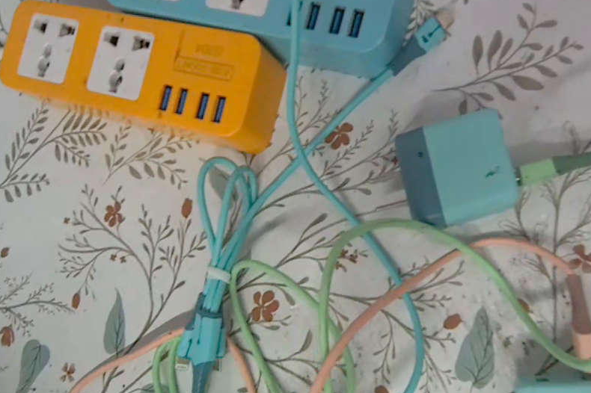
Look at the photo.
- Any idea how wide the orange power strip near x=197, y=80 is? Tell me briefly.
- Close to 5.0 cm.
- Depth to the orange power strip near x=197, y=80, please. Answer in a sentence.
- The camera is 25.1 cm from the orange power strip near x=197, y=80.
